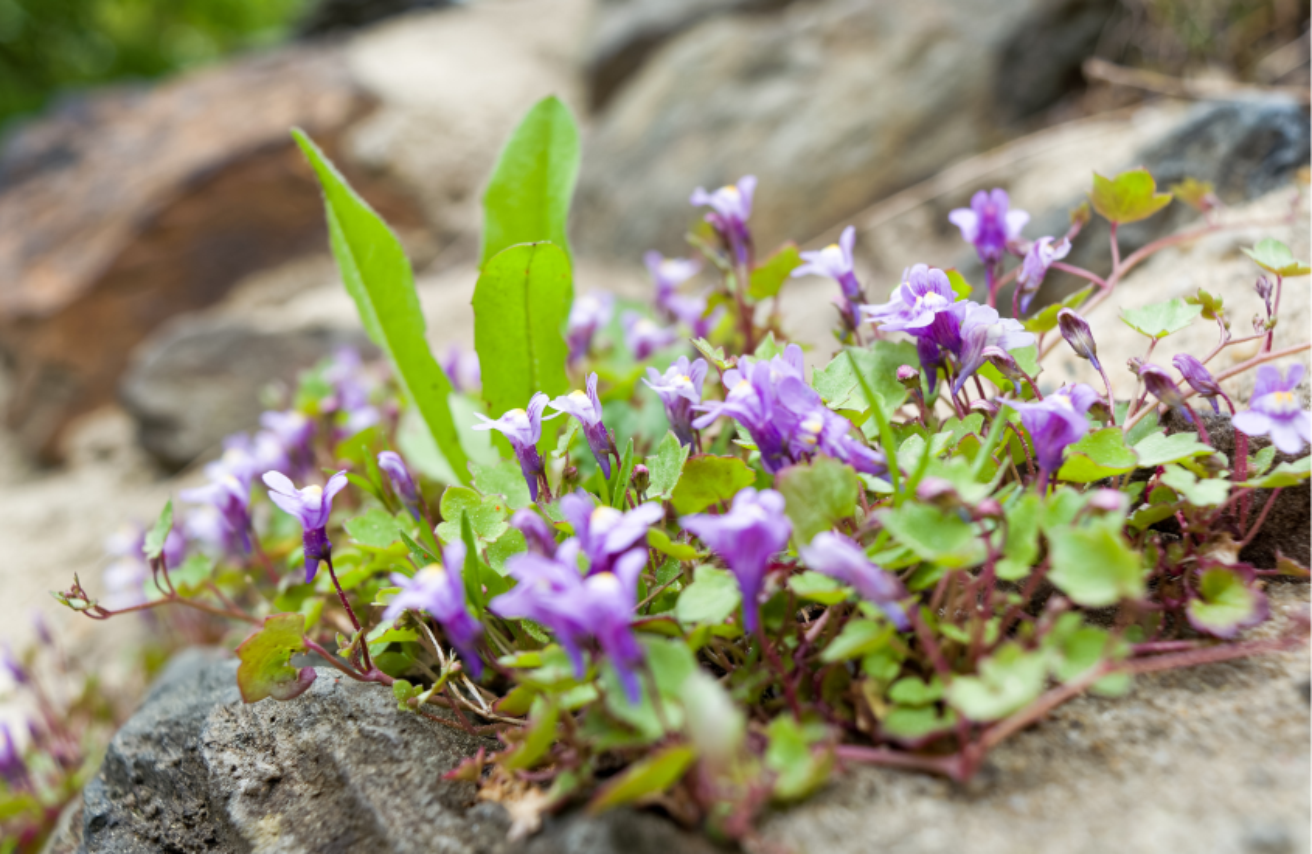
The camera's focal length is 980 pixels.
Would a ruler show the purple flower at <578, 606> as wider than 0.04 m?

No

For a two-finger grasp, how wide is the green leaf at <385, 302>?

0.011 m

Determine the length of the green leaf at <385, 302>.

0.071 m

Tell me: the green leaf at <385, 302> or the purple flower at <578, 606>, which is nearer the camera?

The purple flower

